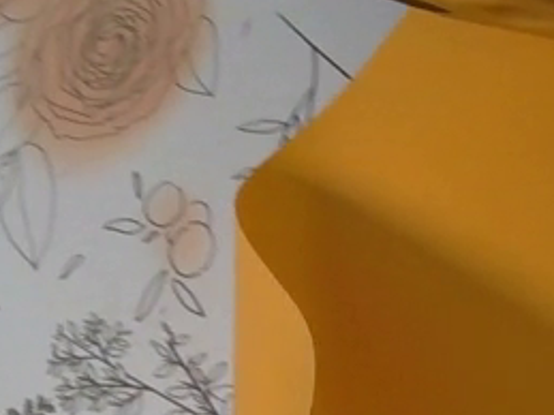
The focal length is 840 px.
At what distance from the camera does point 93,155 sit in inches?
6.35

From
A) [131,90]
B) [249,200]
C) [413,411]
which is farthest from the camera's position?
[131,90]

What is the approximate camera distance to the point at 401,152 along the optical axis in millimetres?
130

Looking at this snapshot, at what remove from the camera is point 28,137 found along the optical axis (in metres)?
0.170

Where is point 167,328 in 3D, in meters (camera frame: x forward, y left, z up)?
(0.143, 0.019, -0.021)

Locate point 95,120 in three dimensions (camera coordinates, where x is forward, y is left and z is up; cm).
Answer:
(16.3, 3.5, 1.6)

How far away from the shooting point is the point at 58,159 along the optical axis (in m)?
0.165

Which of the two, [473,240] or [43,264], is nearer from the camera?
[473,240]

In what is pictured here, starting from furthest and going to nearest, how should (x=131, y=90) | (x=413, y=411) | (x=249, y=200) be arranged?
(x=131, y=90) → (x=249, y=200) → (x=413, y=411)

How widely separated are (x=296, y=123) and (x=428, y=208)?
1.15 inches

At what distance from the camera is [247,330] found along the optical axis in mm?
135

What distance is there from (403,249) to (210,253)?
0.113 feet

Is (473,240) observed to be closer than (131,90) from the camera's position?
Yes

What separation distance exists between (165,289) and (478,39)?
0.065 meters

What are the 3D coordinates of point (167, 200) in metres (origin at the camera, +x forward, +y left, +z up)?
(0.150, 0.019, 0.001)

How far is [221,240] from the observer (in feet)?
0.469

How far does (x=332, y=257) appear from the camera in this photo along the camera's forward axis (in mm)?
132

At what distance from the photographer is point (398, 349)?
124 millimetres

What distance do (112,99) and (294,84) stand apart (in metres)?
0.038

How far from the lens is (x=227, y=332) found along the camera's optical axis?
13.7 cm

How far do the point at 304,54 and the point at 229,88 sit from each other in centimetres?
1.5
